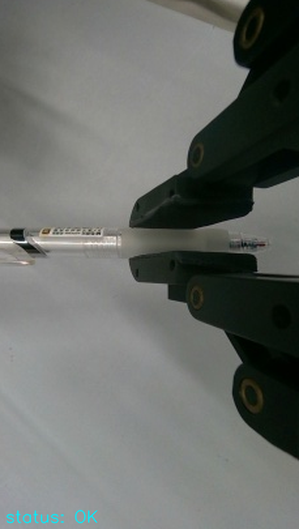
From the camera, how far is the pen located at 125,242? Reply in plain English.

The range from the camera to the pen located at 125,242 is 9.8 centimetres.

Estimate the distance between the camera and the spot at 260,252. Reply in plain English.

Seen from the camera, the spot at 260,252 lies at a depth of 13.9 centimetres.

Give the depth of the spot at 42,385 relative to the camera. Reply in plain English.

In this image, the depth of the spot at 42,385 is roughly 14.1 centimetres.

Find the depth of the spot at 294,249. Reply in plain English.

From the viewpoint of this photo, the spot at 294,249 is 13.6 centimetres away.

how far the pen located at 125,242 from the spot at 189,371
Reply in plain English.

The real-world distance between the pen located at 125,242 and the spot at 189,371 is approximately 7.1 centimetres.

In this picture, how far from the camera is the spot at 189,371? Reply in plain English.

The spot at 189,371 is at a depth of 13.1 centimetres.

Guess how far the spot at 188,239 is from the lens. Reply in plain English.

Along the camera's viewing axis, the spot at 188,239 is 10.0 centimetres out.

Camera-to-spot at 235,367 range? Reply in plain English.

Relative to the camera, the spot at 235,367 sits at a depth of 12.8 centimetres.

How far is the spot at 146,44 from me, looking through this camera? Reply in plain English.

The estimated depth of the spot at 146,44 from the camera is 17.9 centimetres.

